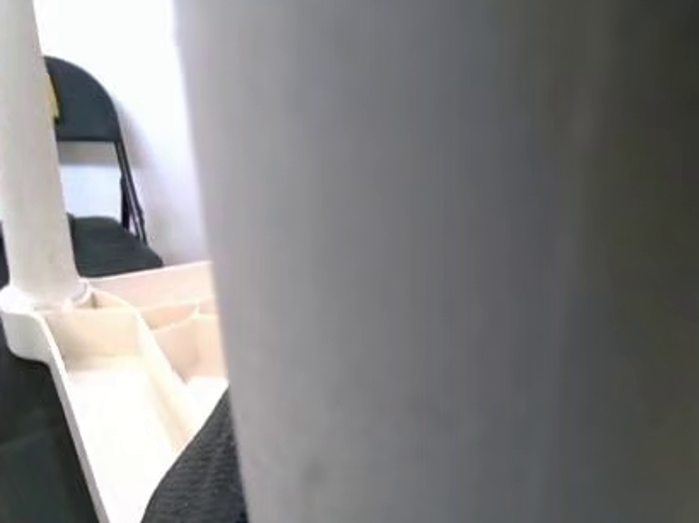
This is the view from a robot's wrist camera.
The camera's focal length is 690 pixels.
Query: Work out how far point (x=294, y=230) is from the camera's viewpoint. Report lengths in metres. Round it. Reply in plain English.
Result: 0.05 m or so.
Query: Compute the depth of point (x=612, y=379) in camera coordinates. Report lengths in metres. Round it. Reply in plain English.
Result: Maybe 0.05 m.
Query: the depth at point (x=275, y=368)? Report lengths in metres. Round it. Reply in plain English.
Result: 0.06 m, roughly.
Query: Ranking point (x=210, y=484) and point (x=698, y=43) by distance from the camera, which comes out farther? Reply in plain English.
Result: Point (x=210, y=484) sits farther back.
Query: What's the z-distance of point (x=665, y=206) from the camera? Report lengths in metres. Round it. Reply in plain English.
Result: 0.05 m.
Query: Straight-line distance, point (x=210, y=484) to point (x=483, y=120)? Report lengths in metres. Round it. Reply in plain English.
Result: I get 0.05 m.
